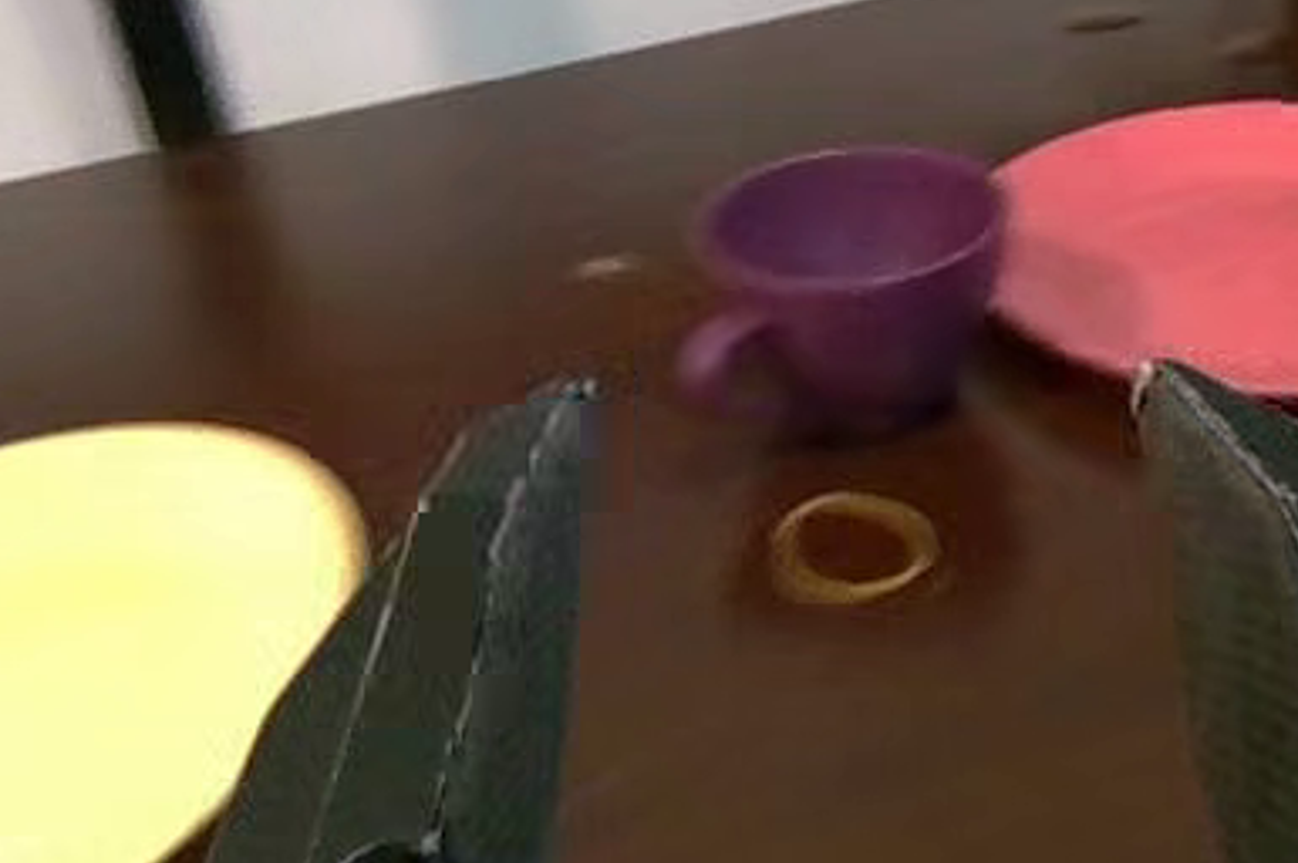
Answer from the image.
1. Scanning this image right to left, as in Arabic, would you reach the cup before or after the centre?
Before.
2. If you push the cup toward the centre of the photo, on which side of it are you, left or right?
Right.
